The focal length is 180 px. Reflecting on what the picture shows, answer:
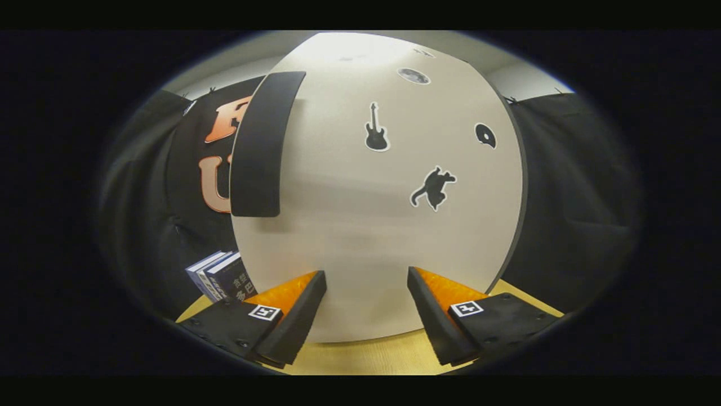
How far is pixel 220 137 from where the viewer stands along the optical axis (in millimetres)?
567

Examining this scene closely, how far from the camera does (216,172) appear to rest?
0.601 m

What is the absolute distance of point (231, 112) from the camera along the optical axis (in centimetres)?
55.4

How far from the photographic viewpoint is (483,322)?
0.053 metres

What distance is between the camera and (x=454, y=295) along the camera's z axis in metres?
0.092

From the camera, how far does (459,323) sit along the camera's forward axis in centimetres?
6.0
